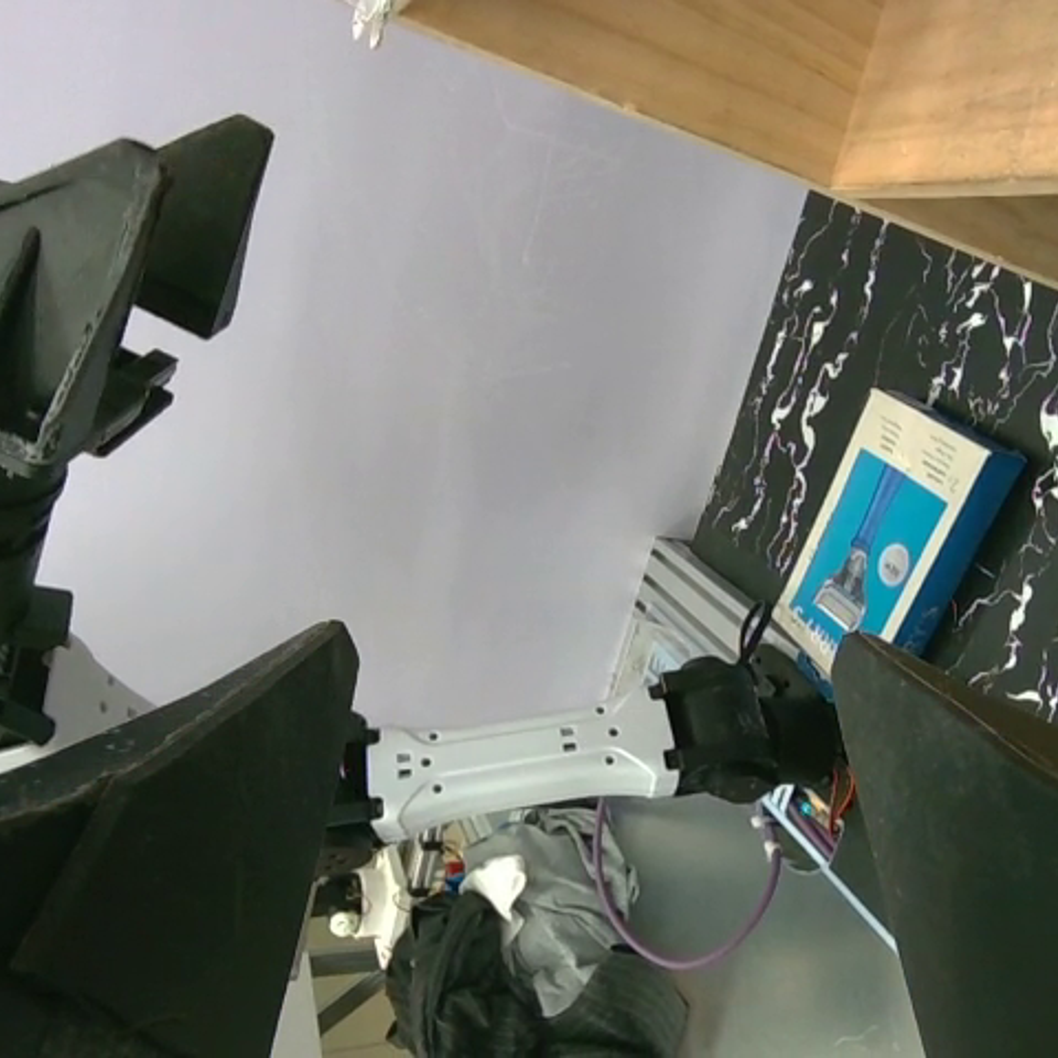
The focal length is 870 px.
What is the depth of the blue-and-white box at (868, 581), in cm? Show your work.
True size ≈ 19.3 cm
Edges: (822, 673), (949, 424)
Size in pixels = √((949 − 822)² + (673 − 424)²) = 280 px
Distance = focal length × true size ÷ size in pixels = 870 × 19.3 ÷ 280 = 60.0 cm
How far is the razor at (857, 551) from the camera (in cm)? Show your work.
True size ≈ 11.3 cm
Edges: (835, 619), (887, 465)
Size in pixels = √((887 − 835)² + (619 − 465)²) = 163 px
Distance = focal length × true size ÷ size in pixels = 870 × 11.3 ÷ 163 = 60.3 cm
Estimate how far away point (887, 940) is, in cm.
56.9
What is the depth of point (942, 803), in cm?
10.2
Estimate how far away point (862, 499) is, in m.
0.599
